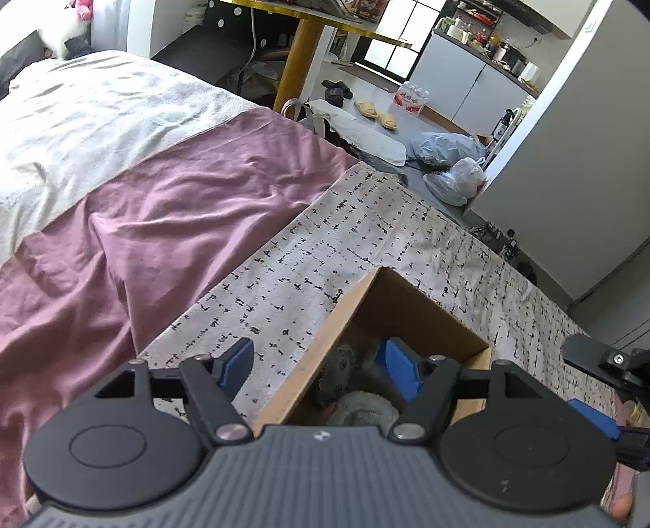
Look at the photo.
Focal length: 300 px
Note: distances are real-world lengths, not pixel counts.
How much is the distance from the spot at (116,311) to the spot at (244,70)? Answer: About 1.064 metres.
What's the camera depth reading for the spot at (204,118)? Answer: About 0.511 metres.
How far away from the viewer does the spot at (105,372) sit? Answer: About 0.220 metres.
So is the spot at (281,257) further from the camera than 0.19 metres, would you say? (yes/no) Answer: Yes.
